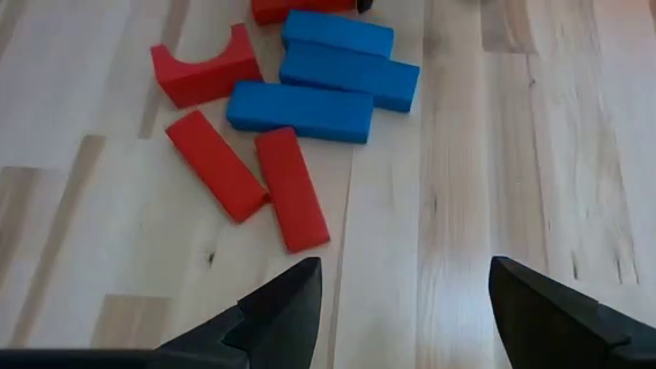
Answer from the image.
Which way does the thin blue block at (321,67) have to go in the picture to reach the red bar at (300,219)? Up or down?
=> Down
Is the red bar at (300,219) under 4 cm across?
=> Yep
